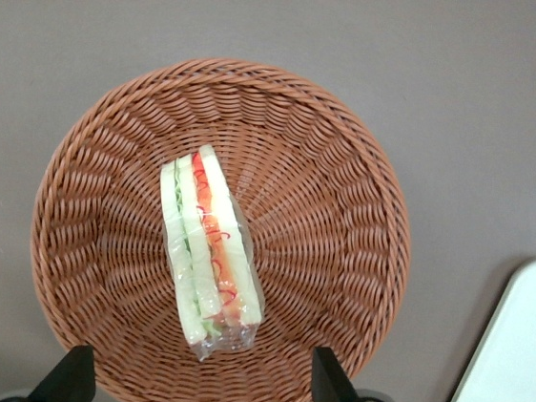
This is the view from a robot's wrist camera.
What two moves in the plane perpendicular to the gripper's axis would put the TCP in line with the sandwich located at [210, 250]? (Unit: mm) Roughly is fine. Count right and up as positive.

[-2, 29]

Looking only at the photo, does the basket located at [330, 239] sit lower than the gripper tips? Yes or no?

No

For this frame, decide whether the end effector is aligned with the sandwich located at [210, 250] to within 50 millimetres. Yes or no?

Yes

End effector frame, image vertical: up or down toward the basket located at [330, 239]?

up

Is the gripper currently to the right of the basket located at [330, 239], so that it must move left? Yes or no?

No

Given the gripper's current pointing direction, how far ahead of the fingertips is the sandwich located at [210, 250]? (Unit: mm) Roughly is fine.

80

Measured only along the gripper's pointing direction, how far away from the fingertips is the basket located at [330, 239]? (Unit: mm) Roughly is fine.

163

